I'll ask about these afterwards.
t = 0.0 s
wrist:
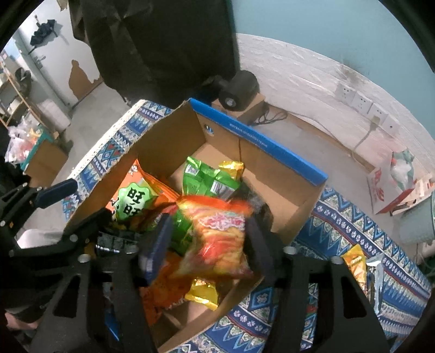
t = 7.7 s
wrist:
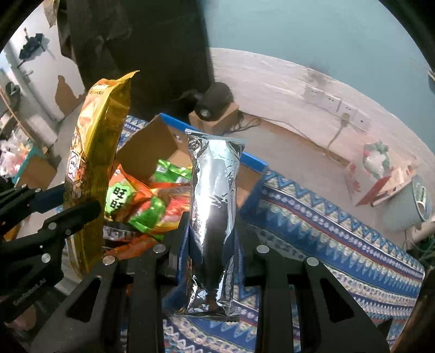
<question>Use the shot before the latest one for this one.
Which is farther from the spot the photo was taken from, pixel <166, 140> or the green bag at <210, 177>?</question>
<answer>pixel <166, 140></answer>
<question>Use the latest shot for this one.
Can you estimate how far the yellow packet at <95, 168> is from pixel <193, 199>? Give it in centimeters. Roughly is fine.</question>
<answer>8</answer>
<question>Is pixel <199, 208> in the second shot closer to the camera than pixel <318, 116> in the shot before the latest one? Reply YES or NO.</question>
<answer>YES</answer>
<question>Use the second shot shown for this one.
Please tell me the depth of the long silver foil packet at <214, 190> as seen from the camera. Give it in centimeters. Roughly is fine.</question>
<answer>11</answer>
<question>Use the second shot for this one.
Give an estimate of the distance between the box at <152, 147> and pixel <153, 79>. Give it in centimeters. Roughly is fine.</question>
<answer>42</answer>
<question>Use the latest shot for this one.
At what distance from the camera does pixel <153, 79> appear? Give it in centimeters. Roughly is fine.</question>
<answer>57</answer>
